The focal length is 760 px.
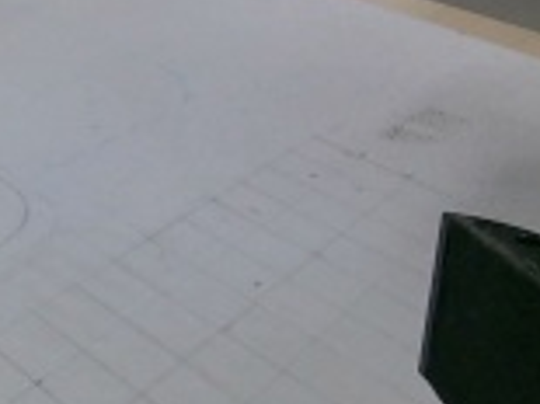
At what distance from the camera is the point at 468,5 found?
2.637 m

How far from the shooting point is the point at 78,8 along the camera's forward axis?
457mm

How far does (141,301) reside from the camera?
0.828 ft

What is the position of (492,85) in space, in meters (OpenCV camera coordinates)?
(0.118, -0.064, 0.457)

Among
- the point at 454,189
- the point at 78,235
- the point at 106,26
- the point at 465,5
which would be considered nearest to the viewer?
the point at 78,235

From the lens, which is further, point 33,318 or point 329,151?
point 329,151

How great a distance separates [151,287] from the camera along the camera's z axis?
0.259 meters

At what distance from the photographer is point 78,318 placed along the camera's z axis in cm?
24.0

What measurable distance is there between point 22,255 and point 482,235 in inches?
7.61

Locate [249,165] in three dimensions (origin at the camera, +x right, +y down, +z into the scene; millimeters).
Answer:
(-11, -16, 338)

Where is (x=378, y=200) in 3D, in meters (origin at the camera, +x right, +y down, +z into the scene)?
(0.042, 0.000, 0.334)

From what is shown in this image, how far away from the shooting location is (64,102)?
0.357 meters

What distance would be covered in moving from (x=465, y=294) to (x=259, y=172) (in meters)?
0.235

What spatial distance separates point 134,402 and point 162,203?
0.340 feet

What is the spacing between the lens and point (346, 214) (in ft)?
1.053

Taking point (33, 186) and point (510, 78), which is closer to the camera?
point (33, 186)

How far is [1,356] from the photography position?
0.219m

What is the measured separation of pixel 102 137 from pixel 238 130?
6.5 centimetres

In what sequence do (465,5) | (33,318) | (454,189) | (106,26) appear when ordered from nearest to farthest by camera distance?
(33,318) < (454,189) < (106,26) < (465,5)

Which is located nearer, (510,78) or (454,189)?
(454,189)

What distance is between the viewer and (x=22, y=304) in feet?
0.784

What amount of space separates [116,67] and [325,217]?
152mm
